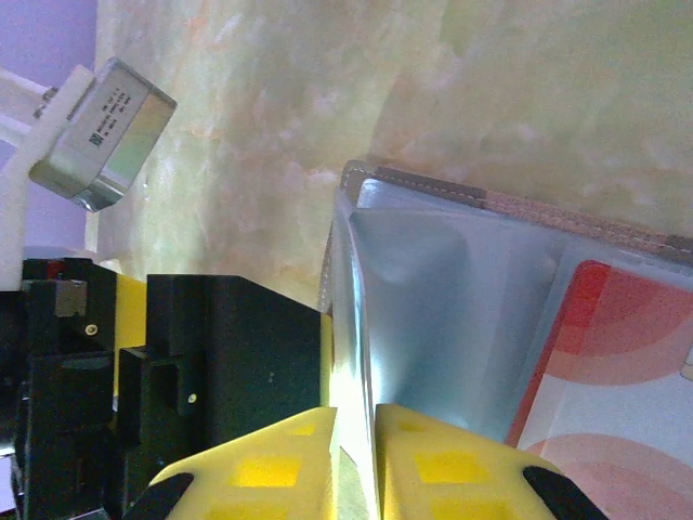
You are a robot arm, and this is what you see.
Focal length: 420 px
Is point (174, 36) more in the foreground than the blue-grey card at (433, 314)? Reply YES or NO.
NO
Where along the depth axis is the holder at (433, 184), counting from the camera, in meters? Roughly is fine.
That's 0.13 m.
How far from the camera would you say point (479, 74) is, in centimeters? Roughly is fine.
It's about 12 cm away.
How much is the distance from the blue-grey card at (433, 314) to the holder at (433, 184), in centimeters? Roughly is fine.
Close to 4 cm.
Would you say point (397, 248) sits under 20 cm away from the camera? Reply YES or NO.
YES
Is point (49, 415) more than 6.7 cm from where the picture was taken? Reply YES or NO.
YES
